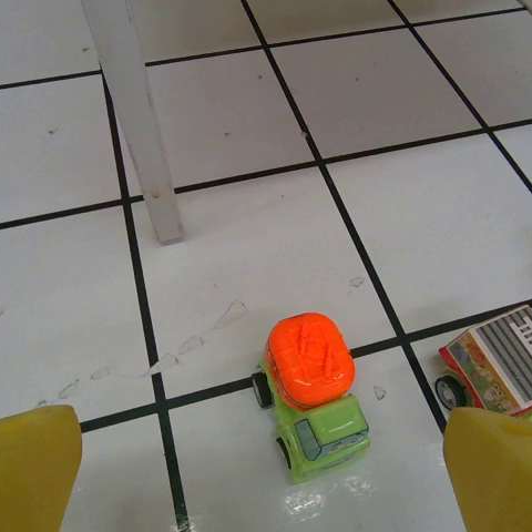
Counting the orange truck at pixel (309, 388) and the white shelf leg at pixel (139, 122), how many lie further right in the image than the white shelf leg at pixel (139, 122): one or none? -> One
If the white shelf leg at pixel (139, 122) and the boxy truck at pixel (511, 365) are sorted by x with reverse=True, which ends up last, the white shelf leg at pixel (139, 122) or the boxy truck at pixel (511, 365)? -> The white shelf leg
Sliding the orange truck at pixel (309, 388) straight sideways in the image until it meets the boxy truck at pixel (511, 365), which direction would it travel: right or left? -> Right
